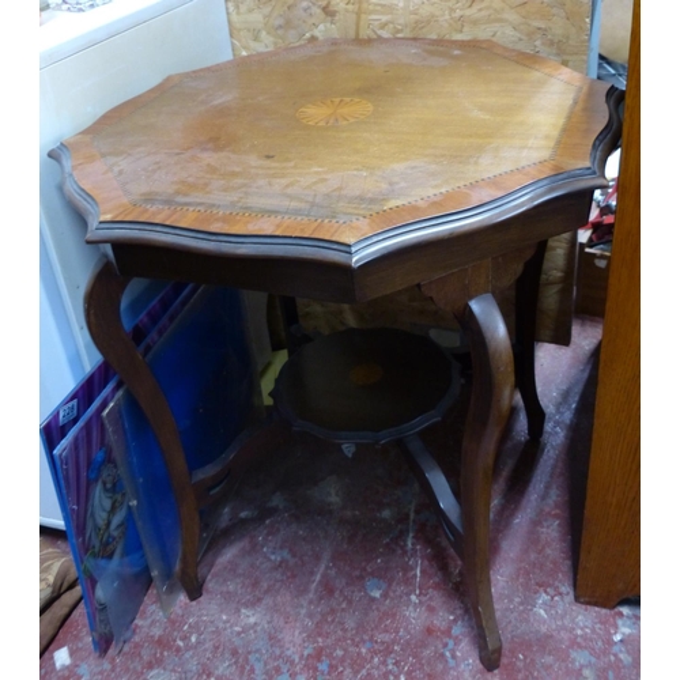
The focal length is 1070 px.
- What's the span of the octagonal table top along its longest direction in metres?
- 0.73 m.
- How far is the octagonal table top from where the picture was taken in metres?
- It's about 1.43 m away.
